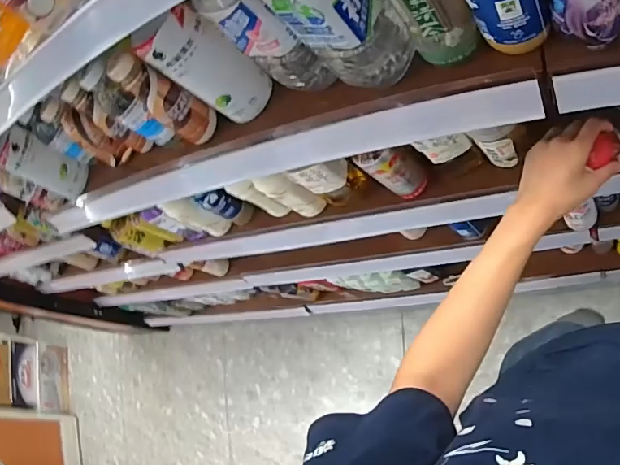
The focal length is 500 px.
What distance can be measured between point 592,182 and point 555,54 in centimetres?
16.5

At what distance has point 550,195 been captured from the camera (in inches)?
17.64

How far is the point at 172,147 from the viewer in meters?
0.688

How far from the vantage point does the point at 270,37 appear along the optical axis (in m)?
0.441

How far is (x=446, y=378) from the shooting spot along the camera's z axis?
1.361 ft

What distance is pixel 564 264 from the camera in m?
1.193

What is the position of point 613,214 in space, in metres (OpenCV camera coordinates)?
(0.607, -0.036, 0.869)

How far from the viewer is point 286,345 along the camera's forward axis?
205.4 cm

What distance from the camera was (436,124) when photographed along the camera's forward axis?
1.951 feet

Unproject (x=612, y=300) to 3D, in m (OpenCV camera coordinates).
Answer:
(0.896, 0.217, 1.288)

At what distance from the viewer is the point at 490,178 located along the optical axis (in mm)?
757

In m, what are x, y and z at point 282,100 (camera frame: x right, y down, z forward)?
(-0.037, -0.149, 0.567)

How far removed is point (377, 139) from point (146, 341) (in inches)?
98.92

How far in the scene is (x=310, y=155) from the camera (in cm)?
63.0
